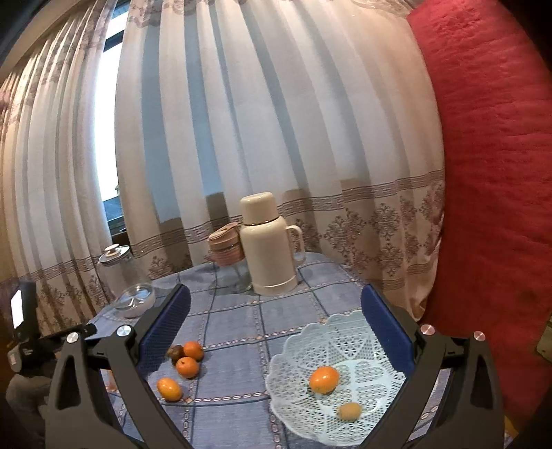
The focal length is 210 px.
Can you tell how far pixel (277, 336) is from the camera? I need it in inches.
Its depth is about 14 in.

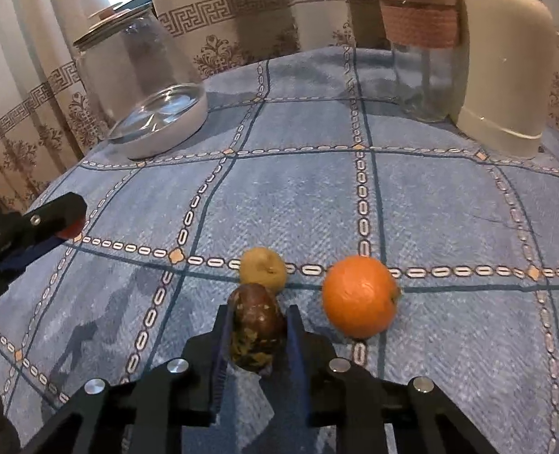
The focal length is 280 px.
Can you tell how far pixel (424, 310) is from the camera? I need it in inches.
Its depth is about 5 in.

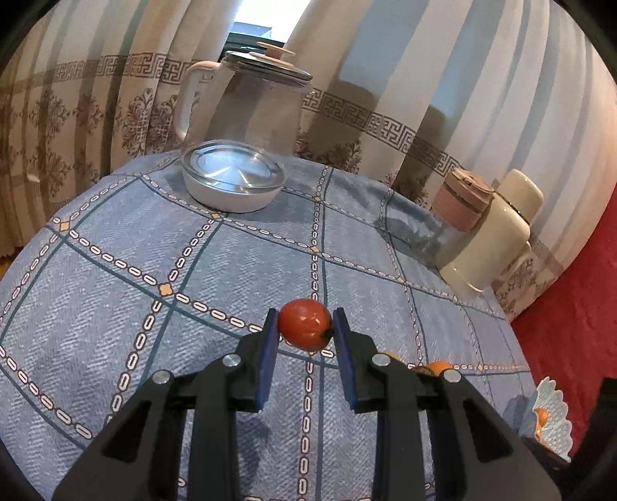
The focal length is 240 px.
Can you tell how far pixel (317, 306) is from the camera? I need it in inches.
Its depth is about 5 in.

